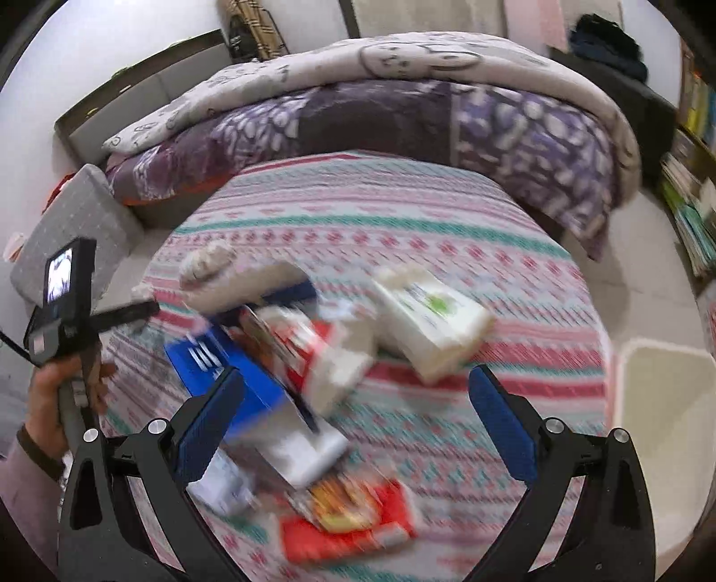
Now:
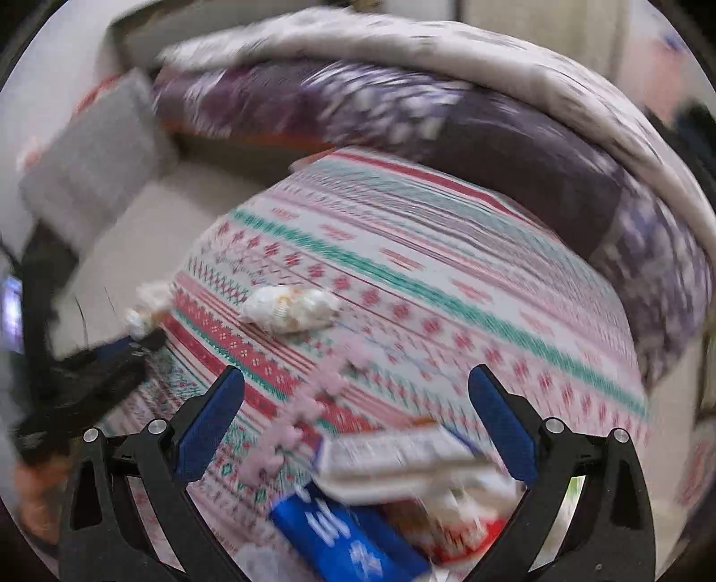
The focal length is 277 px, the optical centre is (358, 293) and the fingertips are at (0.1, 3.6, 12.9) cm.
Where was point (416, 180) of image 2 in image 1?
[288, 167]
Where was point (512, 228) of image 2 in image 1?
[357, 165]
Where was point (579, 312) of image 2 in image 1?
[425, 192]
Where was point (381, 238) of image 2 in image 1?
[259, 205]
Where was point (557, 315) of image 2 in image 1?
[399, 200]
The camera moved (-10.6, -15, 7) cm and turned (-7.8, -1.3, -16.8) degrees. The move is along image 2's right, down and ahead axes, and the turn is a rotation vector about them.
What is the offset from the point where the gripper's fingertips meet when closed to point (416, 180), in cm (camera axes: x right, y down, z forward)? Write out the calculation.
Match in image 1: (288, 167)
Lens distortion: too large to triangulate
Depth ≈ 31.9 cm
Right of the camera ≈ 7.2 cm
Down from the camera ≈ -14.0 cm
From the fingertips = (right, down, depth) - fingertips = (7.2, -14.0, 31.9) - (0.1, 3.6, 12.9) = (7.1, -17.6, 19.0) cm
Between the fingers? no
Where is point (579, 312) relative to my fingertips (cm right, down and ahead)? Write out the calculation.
Match in image 1: (425, 192)
Lens distortion: too large to triangulate
Depth ≈ 21.7 cm
Right of the camera ≈ 22.8 cm
Down from the camera ≈ 2.0 cm
From the fingertips = (right, down, depth) - fingertips = (22.8, 2.0, 21.7) - (0.1, 3.6, 12.9) = (22.7, -1.6, 8.8) cm
Between the fingers? no
